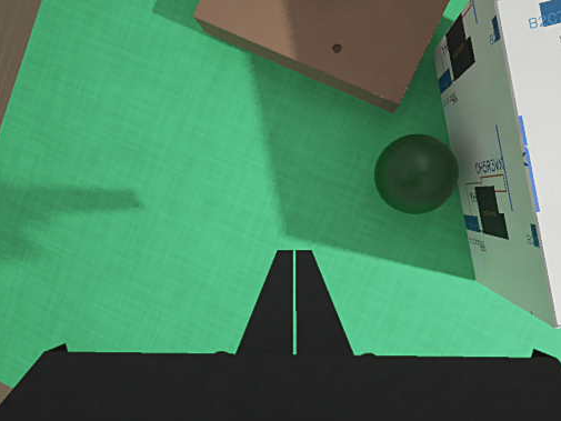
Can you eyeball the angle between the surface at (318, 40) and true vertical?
Around 90 degrees
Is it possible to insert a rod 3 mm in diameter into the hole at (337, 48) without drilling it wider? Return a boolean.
True
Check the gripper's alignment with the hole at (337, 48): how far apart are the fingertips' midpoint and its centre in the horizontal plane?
Around 109 mm
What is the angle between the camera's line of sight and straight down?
Around 8 degrees
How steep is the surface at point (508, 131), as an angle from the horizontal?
Around 90 degrees
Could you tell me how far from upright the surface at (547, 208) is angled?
Around 90 degrees
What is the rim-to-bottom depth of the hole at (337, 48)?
Around 3 mm
